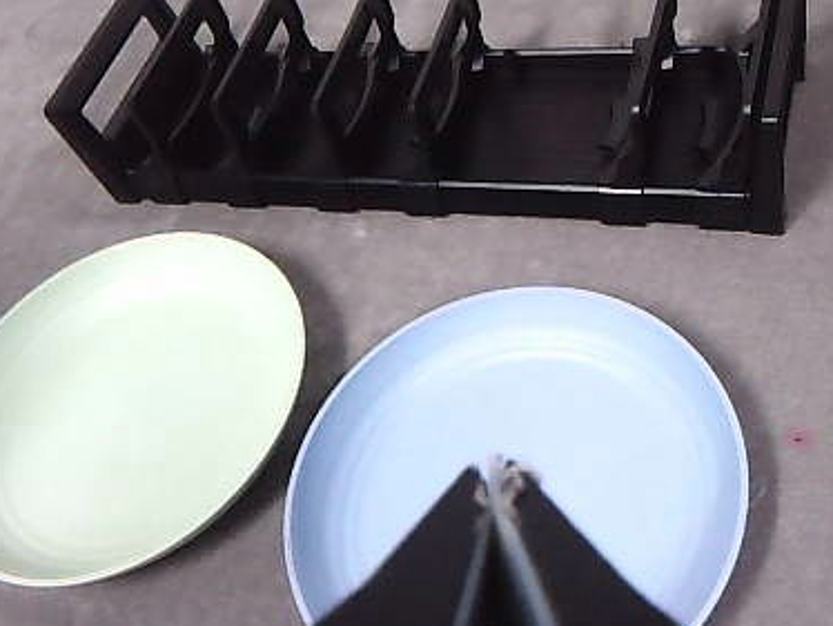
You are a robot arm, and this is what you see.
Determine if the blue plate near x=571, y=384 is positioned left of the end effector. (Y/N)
N
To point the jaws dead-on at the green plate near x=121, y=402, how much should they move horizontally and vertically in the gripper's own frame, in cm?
20.0 to the left / 17.1 down
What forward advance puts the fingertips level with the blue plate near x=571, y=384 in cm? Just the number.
31.2
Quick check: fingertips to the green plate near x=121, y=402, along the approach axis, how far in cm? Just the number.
35.9
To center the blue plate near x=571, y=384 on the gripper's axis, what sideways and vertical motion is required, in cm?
3.3 to the right / 13.8 down
